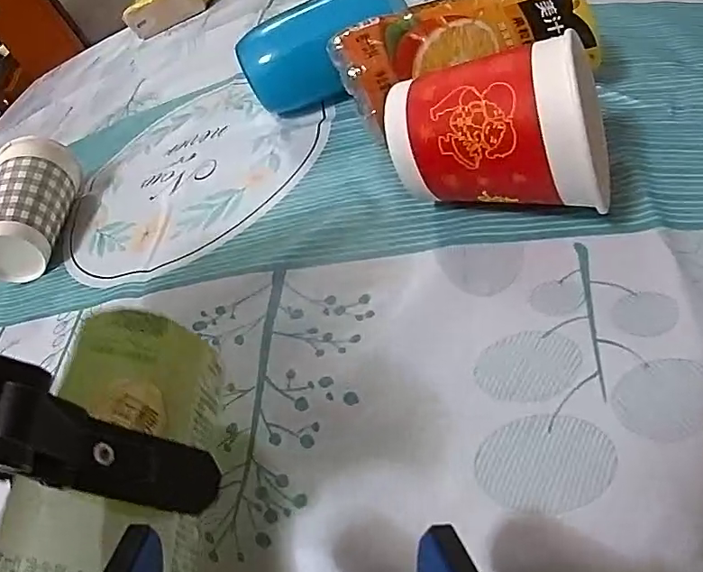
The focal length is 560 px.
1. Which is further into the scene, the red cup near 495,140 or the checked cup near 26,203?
the checked cup
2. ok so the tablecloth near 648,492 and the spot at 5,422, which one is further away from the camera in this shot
the tablecloth near 648,492
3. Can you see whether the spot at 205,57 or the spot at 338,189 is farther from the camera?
the spot at 205,57
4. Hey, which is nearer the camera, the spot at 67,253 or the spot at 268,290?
the spot at 268,290
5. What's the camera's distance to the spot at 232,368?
~0.216 m
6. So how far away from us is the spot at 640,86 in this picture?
~0.251 m
